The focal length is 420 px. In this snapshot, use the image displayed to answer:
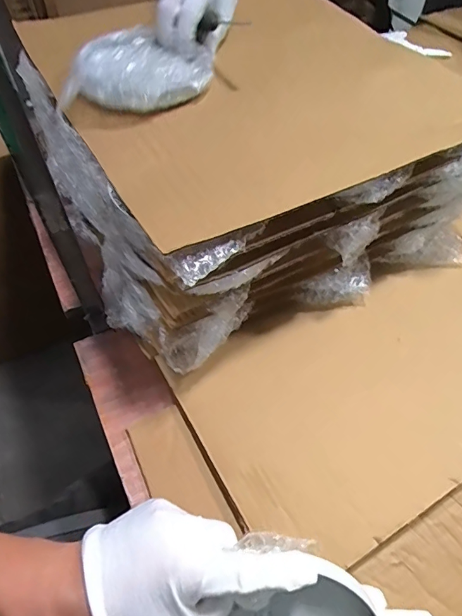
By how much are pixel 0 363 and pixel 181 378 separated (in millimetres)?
930

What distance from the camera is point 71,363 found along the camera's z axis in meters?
1.120

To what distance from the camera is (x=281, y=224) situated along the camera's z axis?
1.129 feet

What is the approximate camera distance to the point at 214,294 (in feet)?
1.181

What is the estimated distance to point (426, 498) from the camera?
14.05 inches

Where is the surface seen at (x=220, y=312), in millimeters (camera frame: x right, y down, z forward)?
(-10, 4, 397)

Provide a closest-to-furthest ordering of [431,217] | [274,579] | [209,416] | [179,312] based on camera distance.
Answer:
1. [274,579]
2. [179,312]
3. [209,416]
4. [431,217]

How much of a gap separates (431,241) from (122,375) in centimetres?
39.7

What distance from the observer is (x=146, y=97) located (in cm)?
38.4

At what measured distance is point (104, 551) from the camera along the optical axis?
0.257m

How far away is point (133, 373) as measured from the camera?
0.443 meters

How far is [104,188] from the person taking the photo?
1.166 feet

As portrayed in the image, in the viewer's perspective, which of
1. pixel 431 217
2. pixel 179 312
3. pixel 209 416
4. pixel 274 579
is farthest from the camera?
pixel 431 217

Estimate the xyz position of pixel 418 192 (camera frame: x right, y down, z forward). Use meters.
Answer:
(0.188, -0.116, 0.420)

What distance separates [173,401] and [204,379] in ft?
0.125

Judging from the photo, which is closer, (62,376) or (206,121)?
(206,121)

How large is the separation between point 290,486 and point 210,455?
77 mm

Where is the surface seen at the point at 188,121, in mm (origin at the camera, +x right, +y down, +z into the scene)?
(-43, -189, 424)

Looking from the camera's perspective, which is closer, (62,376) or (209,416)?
(209,416)

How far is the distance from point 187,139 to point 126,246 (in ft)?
0.456

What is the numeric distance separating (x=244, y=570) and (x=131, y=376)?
242 millimetres

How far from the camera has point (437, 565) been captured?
1.140ft

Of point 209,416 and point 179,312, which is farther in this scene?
point 209,416
